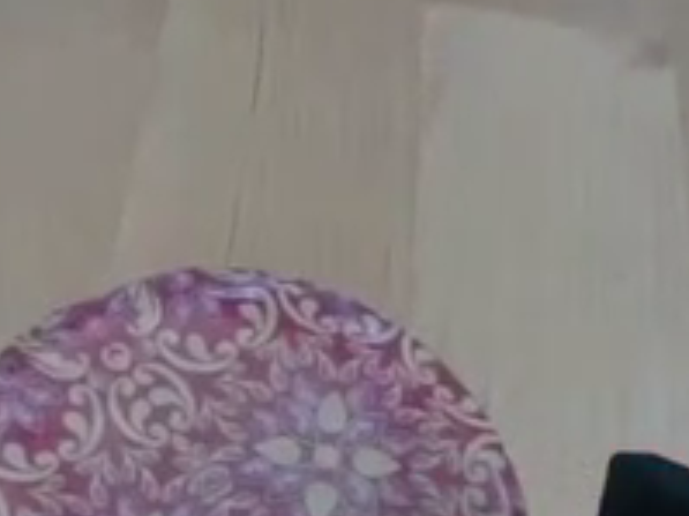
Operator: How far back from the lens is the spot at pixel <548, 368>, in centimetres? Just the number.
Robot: 17.9
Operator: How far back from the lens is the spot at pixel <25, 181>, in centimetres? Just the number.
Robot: 17.8
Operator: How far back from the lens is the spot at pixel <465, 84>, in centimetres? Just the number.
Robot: 21.1
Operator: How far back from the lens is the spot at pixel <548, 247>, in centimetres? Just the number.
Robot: 19.3
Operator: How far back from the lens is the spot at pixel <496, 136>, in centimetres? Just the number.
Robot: 20.5
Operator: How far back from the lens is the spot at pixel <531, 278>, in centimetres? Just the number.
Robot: 18.8
